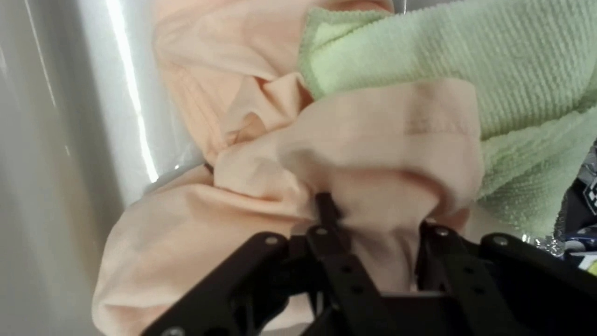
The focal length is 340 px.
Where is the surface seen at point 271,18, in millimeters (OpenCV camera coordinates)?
(-15, -77, 174)

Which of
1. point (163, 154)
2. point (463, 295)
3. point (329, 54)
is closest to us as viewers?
point (463, 295)

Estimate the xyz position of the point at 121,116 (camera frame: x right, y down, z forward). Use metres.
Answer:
(-0.115, -0.034, 0.220)

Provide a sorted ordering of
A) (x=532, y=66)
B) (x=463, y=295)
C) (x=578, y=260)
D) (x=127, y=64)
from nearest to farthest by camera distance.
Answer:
1. (x=463, y=295)
2. (x=532, y=66)
3. (x=127, y=64)
4. (x=578, y=260)

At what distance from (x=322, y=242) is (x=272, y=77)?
9.8 cm

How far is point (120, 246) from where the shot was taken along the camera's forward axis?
18.5 cm

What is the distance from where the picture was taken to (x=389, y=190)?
141mm

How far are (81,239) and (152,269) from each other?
113 mm

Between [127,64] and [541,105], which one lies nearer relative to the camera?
[541,105]

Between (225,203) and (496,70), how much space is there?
0.136 meters

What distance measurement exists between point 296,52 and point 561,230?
0.542 meters

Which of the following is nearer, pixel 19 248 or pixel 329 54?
pixel 329 54

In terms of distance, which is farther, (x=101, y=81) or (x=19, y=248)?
(x=19, y=248)

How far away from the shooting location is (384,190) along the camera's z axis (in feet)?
0.466

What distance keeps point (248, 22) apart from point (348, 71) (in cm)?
6.0

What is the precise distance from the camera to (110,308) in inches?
7.00

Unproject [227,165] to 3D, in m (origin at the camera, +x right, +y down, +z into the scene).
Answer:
(-0.038, -0.002, 0.181)

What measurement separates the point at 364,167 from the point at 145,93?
152 mm

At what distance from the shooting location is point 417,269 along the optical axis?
0.134 meters

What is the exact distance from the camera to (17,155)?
0.735 feet

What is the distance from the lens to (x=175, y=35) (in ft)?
0.595

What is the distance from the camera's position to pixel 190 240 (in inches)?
6.78

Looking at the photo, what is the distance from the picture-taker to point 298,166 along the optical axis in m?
0.159
